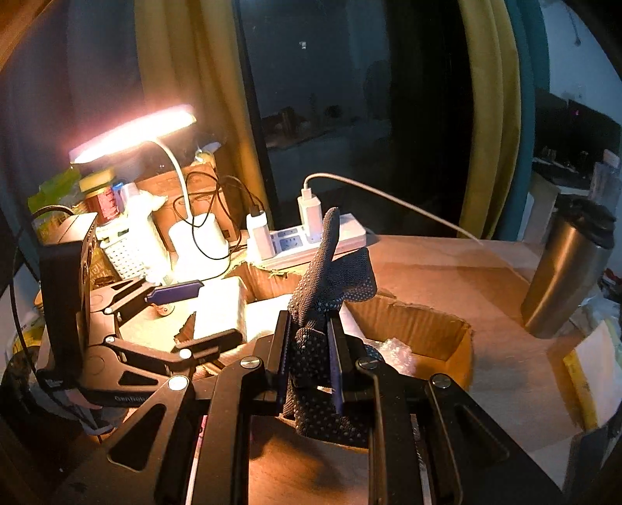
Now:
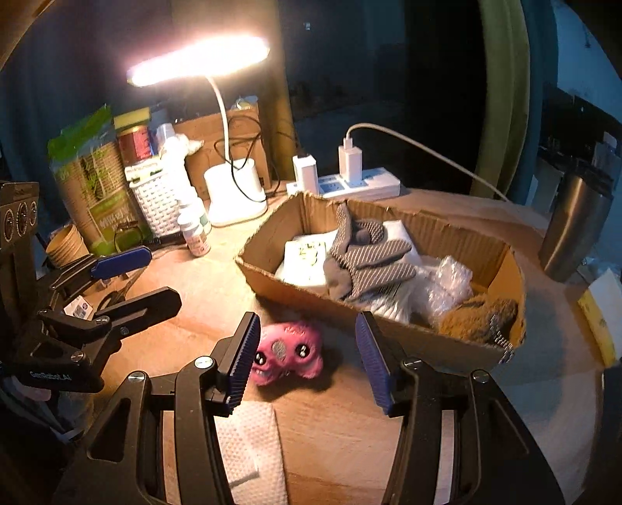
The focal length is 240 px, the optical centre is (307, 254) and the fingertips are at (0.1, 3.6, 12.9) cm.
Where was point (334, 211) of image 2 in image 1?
[278, 282]
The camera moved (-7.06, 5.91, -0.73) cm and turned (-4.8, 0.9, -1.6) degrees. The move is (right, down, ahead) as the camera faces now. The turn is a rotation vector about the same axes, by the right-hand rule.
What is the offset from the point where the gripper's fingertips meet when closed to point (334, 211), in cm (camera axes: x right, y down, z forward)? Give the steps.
Same point in image 1: (278, 282)
Lens distortion: small
Corrected for the turn = (278, 282) rotated by (4.8, -0.9, 1.6) degrees = (274, 261)
Parallax in x = 274 - 334 = -60 px
Pixels from centre = 274 - 307 = -33 px
Depth = (focal length · move right - pixels from centre · move ahead) / parallax = (240 · (-7.06) - (-33) · (-0.73)) / (-60) = (-1694.4 - 24.09) / (-60) = -1718.49 / (-60) = 28.6 cm
Right of the camera = (x - centre x) · depth / focal length = (334 - 307) · 28.6 / 240 = 3.2 cm
Down from the camera = (y - centre y) · depth / focal length = (211 - 254) · 28.6 / 240 = -5.1 cm
Offset = (right, down, depth) - fingertips = (3.2, -5.1, 28.6) - (0.1, 3.6, 12.9) = (3.1, -8.7, 15.7) cm
Would closing now pinch that exact spot? no
